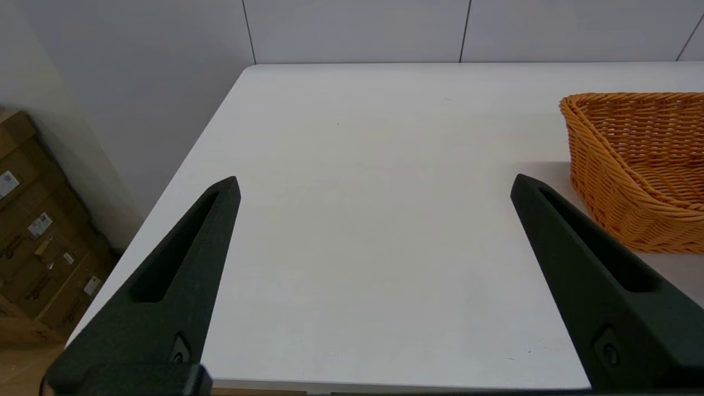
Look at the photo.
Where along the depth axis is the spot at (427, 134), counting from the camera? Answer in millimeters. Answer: Approximately 519mm.
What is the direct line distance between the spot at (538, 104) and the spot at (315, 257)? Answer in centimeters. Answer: Approximately 46.2cm.
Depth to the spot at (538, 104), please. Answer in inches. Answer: Approximately 23.1in.
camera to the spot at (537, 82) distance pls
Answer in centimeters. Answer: Approximately 64.6cm.
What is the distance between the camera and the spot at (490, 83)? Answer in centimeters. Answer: Approximately 64.0cm.
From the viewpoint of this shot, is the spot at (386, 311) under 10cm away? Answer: No.
